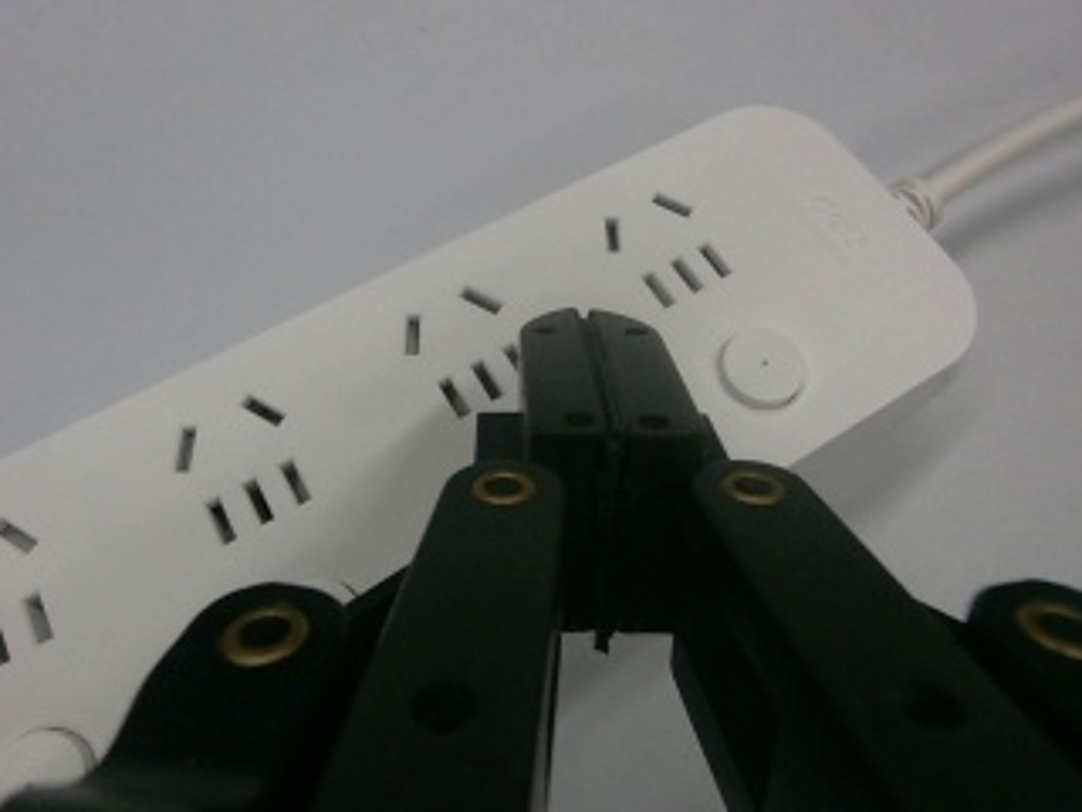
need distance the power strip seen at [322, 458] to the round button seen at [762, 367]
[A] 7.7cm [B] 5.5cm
A
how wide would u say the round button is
1.5cm
